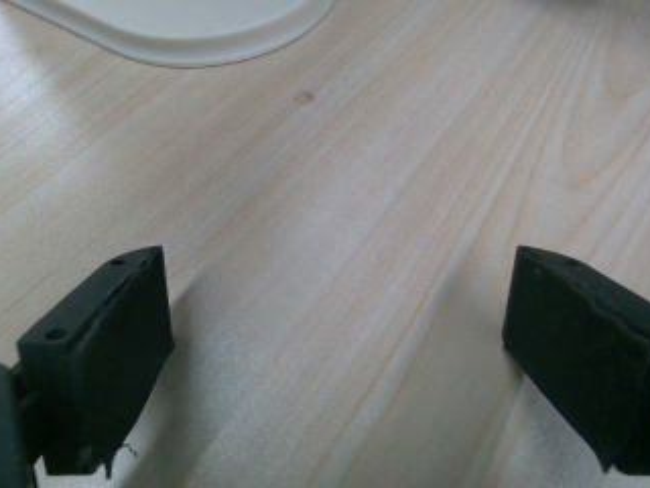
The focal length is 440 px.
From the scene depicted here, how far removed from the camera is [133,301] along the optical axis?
2.89 inches

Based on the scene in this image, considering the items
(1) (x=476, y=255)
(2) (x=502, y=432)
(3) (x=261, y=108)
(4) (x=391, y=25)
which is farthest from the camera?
(4) (x=391, y=25)

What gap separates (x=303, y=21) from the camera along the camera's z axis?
154mm

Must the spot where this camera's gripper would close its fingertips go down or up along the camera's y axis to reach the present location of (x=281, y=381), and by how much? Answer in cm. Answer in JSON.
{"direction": "down", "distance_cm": 2.4}

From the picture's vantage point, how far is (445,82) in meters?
0.147

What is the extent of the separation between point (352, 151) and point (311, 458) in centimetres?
8.3

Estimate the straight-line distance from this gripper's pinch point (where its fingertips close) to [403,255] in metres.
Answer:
0.018

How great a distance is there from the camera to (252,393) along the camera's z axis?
0.095 metres

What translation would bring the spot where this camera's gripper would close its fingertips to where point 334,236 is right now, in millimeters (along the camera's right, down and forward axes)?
(0, -8, 3)

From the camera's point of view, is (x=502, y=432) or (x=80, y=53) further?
(x=80, y=53)

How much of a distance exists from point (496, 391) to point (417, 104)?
0.287 feet

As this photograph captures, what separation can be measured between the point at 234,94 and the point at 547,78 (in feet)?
0.338

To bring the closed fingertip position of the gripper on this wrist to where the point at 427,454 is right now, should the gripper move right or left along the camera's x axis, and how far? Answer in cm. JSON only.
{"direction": "right", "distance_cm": 1.9}

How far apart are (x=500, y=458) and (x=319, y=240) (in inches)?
2.46

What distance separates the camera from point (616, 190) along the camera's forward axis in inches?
5.04

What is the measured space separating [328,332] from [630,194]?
9.4 cm

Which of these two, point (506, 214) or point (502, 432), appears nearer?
point (502, 432)

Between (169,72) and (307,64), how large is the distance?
0.047 metres

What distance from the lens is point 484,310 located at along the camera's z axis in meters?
0.108

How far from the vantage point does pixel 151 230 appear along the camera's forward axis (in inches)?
4.46

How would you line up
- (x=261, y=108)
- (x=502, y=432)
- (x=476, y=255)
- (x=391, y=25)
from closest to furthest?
(x=502, y=432) < (x=476, y=255) < (x=261, y=108) < (x=391, y=25)

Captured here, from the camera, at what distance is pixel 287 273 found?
11.0cm

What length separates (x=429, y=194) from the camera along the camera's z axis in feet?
0.407

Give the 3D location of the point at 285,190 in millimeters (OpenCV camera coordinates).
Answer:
(-11, -15, 122)

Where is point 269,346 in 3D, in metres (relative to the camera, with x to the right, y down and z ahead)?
(-0.013, 0.024, 0.100)

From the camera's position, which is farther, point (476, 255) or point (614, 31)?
point (614, 31)

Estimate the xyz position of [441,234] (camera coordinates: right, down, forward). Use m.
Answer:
(0.030, -0.002, 0.118)
